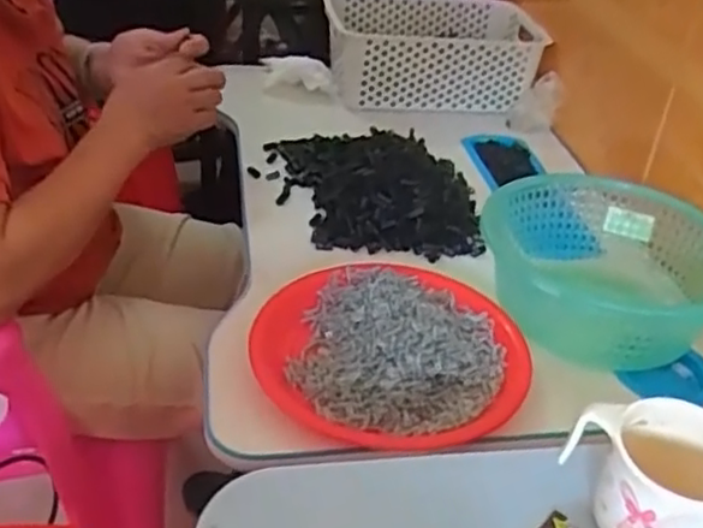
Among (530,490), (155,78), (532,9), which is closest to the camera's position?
(530,490)

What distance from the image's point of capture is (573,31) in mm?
1063

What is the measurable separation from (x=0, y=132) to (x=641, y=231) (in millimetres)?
682

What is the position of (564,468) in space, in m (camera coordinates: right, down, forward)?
(0.132, 0.127, 0.489)

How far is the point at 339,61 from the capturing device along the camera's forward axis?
1159 millimetres

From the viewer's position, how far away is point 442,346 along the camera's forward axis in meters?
0.665

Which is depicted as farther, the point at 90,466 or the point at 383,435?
the point at 90,466

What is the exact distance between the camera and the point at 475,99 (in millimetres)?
1125

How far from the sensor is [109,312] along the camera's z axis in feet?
3.188

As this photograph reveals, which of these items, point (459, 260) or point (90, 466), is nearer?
point (459, 260)

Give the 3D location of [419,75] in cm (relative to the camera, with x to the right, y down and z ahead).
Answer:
(9.5, -26.2, 110.1)

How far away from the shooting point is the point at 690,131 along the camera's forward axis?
877mm

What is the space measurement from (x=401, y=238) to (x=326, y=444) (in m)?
0.304

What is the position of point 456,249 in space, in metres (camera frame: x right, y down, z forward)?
(0.111, -0.015, 0.843)

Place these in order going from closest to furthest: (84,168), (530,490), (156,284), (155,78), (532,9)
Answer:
(530,490)
(84,168)
(155,78)
(156,284)
(532,9)

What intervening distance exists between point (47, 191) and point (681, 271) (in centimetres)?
61.0

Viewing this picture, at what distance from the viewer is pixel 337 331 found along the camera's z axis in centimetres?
70.4

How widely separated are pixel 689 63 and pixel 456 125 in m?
0.378

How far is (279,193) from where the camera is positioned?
933 millimetres

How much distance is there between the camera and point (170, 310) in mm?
1012

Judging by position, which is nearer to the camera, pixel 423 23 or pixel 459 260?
pixel 459 260

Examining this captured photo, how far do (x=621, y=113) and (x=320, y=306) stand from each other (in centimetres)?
50.1

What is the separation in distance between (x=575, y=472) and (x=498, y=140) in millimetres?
660
